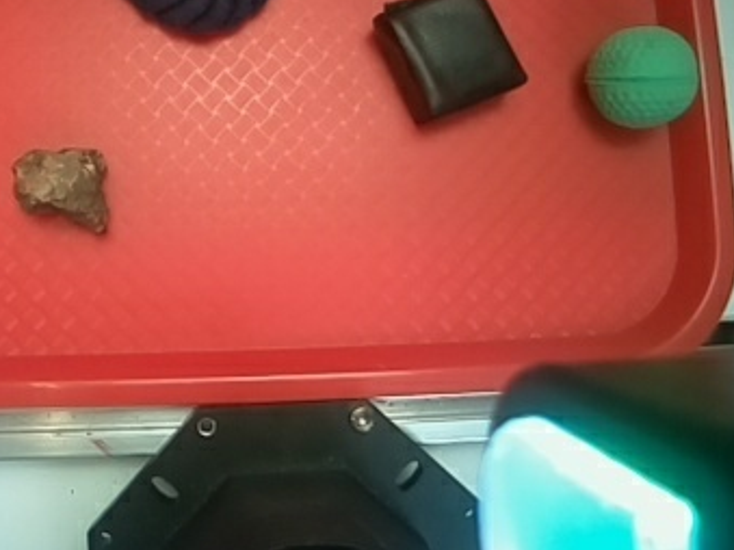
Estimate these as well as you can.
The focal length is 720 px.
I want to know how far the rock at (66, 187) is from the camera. Roughly 25.0 centimetres.
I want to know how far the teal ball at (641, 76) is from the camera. Roughly 28.0 centimetres.
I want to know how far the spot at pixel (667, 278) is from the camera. Roughly 31.2 centimetres.
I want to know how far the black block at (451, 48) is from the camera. Roughly 27.4 centimetres.
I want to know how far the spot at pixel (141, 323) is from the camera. Roughly 27.0 centimetres.
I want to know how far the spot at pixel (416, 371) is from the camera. Roughly 27.3 centimetres.
